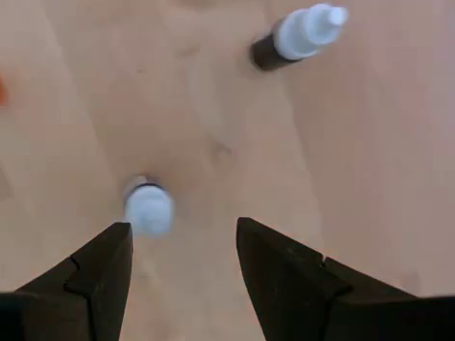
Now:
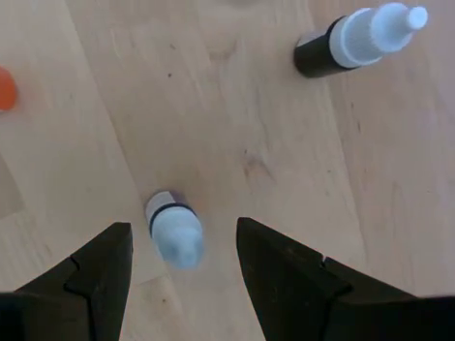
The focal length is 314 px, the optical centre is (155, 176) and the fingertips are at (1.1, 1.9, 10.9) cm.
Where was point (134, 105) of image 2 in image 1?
[109, 98]
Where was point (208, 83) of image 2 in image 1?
[176, 78]
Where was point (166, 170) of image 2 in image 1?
[140, 157]
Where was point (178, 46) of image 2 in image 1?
[147, 45]
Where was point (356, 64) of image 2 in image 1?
[299, 57]
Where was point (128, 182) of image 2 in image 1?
[106, 168]
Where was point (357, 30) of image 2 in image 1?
[295, 28]
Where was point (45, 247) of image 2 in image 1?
[34, 232]
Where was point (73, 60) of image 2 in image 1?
[51, 58]
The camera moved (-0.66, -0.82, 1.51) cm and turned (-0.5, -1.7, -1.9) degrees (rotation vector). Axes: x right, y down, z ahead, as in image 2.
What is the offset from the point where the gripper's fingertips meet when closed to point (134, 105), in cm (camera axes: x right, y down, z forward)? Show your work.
Match in image 1: (109, 98)
Lens distortion: small
Corrected for the turn = (109, 98) rotated by (0.5, 1.7, 1.9) degrees = (121, 94)
Disparity in x = 121 − 134 = -13 px
Pixels from centre = 121 − 155 = -34 px
Depth = (focal length × move right − pixels from centre × move ahead) / disparity = (314 × (-0.66) − (-34) × 1.51) / (-13) = (-207.24 − (-51.34)) / (-13) = -155.9 / (-13) = 12.0 cm
Right of the camera = (x − centre x) × depth / focal length = (134 − 155) × 12.0 / 314 = -0.8 cm
Down from the camera = (y − centre y) × depth / focal length = (105 − 176) × 12.0 / 314 = -2.7 cm
Offset = (right, down, depth) − fingertips = (-0.8, -2.7, 12.0) − (1.1, 1.9, 10.9) = (-1.9, -4.6, 1.1) cm
Would closing now pinch that exact spot? no
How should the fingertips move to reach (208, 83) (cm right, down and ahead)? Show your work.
Match in image 1: (176, 78)
Lens distortion: small
Corrected for the turn = (176, 78) rotated by (0.5, 1.7, 1.9) degrees = (189, 76)
Disparity in x = 189 − 208 = -19 px
Pixels from centre = 189 − 155 = 34 px
Depth = (focal length × move right − pixels from centre × move ahead) / disparity = (314 × (-0.66) − 34 × 1.51) / (-19) = (-207.24 − 51.34) / (-19) = -258.58 / (-19) = 13.6 cm
Right of the camera = (x − centre x) × depth / focal length = (208 − 155) × 13.6 / 314 = 2.3 cm
Down from the camera = (y − centre y) × depth / focal length = (83 − 176) × 13.6 / 314 = -4.0 cm
Offset = (right, down, depth) − fingertips = (2.3, -4.0, 13.6) − (1.1, 1.9, 10.9) = (1.2, -5.9, 2.7) cm
Would closing now pinch that exact spot? no
